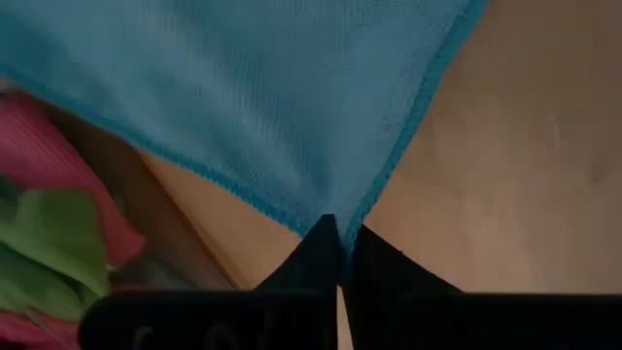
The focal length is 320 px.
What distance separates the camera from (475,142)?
121 millimetres

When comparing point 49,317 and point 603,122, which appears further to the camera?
point 49,317

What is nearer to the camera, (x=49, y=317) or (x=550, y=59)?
(x=550, y=59)

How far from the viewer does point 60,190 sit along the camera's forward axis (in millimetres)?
142

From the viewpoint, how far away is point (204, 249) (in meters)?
0.196

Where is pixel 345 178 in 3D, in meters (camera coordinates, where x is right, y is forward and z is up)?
(0.014, 0.138, 0.000)

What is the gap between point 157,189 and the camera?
0.594ft

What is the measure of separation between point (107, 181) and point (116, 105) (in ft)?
0.152

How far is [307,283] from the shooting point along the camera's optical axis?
61mm

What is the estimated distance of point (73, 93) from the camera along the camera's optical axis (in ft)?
0.517

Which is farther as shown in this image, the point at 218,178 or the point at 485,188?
the point at 218,178

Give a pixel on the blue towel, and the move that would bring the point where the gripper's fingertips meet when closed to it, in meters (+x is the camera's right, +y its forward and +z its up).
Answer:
(283, 117), offset (-0.023, 0.025, 0.045)

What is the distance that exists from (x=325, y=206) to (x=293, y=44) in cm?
7.0

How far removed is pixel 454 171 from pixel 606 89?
0.053m

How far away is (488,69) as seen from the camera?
0.108 m

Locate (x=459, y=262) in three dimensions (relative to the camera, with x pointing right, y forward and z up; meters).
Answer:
(0.070, 0.149, -0.040)

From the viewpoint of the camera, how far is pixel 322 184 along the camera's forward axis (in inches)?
5.62

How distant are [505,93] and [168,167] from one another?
0.527 feet
